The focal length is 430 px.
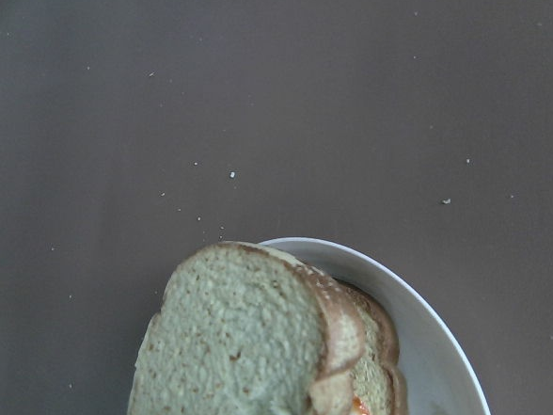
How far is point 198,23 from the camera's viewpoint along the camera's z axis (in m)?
0.355

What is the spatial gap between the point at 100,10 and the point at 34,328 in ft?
1.096

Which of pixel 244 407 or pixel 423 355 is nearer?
pixel 244 407

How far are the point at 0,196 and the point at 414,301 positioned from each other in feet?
1.704

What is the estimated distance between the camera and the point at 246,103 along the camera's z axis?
31.2 cm

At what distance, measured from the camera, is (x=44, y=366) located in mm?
418

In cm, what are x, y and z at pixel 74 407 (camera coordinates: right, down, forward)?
(-17.9, 17.7, 38.1)

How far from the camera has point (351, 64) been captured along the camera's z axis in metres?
0.267

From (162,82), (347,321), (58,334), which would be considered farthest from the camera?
(58,334)

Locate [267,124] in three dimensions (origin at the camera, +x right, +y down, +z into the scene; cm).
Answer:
(-0.6, -5.7, 29.9)

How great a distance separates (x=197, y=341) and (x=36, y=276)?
0.366m

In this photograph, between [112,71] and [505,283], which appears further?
[112,71]

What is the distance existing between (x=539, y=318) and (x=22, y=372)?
46.7 cm

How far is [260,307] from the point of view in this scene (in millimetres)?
149

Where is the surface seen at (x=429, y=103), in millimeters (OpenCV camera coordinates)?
(82, -56, 236)

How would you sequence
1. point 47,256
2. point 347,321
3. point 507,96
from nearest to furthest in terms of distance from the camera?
1. point 347,321
2. point 507,96
3. point 47,256

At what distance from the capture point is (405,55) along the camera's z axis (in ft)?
0.812

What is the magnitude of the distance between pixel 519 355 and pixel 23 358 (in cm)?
45.4

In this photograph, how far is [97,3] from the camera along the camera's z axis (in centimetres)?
45.4

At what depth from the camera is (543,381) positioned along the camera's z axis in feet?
0.621

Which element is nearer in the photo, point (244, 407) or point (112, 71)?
point (244, 407)

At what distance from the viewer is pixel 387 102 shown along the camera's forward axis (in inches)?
9.84

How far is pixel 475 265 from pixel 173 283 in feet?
0.468
